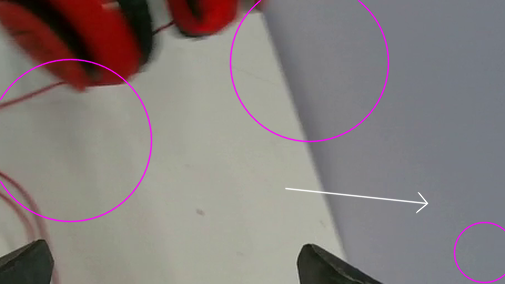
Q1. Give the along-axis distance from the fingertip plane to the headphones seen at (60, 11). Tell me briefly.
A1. About 11.9cm, forward only.

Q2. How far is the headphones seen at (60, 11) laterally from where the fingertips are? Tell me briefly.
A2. For the headphones seen at (60, 11): 5.7cm to the left.

